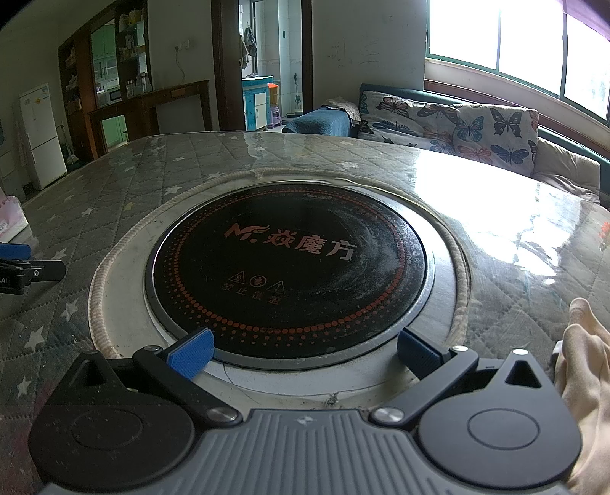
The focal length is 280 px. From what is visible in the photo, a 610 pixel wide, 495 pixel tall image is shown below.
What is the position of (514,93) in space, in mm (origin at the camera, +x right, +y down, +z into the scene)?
(1782, -1447, 1583)

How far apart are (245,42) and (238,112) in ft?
5.309

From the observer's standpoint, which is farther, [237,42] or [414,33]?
[237,42]

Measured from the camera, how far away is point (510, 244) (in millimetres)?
227

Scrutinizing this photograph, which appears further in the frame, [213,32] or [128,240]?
[213,32]

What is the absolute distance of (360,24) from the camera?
4.574 ft

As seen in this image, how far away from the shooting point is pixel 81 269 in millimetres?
207

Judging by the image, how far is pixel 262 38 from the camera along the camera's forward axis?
10.480 ft

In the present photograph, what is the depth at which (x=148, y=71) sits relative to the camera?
2029 millimetres

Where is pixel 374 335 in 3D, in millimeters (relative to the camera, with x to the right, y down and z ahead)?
(42, 43, 164)

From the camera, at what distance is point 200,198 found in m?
0.310

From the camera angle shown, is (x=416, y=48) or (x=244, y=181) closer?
(x=244, y=181)

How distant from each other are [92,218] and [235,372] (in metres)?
0.295

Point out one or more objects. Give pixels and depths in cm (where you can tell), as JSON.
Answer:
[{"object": "black round cooktop", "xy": [290, 266], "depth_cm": 21.4}, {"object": "cream-coloured garment", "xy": [585, 380]}]

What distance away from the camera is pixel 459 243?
0.229m

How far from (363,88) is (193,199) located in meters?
1.815

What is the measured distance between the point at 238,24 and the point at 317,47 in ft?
2.958

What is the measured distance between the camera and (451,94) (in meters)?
1.608
